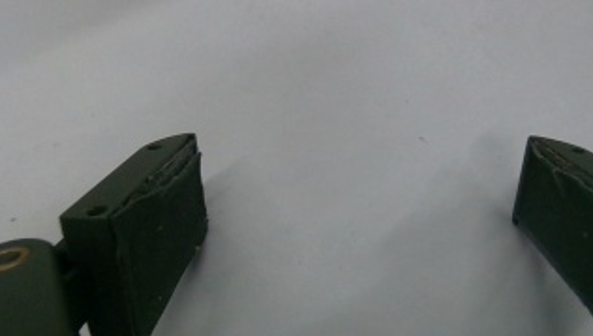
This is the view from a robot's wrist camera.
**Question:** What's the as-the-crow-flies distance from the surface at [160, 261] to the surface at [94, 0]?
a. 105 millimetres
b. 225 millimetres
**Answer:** a. 105 millimetres

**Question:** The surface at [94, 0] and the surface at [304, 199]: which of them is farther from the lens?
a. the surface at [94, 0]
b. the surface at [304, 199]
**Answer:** a. the surface at [94, 0]

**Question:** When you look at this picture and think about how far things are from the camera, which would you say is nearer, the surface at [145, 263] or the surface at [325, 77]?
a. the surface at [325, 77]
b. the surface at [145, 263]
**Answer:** b. the surface at [145, 263]

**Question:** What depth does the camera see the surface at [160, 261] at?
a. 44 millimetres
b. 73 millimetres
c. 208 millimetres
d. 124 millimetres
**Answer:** b. 73 millimetres

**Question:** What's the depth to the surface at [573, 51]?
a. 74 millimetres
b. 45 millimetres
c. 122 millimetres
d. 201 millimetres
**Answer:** c. 122 millimetres

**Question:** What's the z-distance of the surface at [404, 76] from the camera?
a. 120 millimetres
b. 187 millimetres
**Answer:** a. 120 millimetres

